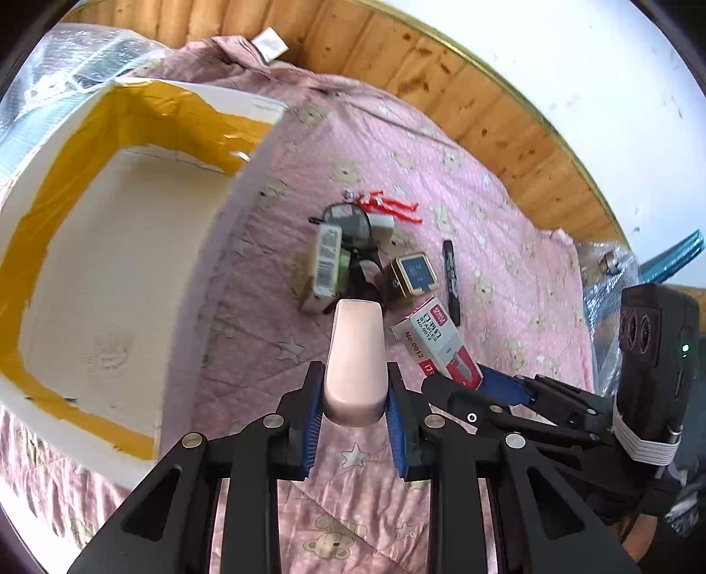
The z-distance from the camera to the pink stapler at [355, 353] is 104 mm.
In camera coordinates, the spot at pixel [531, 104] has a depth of 334 mm.
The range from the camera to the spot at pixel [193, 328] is 148 mm.
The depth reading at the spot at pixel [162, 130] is 208 mm.
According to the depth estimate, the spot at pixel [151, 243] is 221 mm from the camera.
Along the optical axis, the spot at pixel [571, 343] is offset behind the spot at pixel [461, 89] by 134 mm.
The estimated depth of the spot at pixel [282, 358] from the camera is 246 mm.
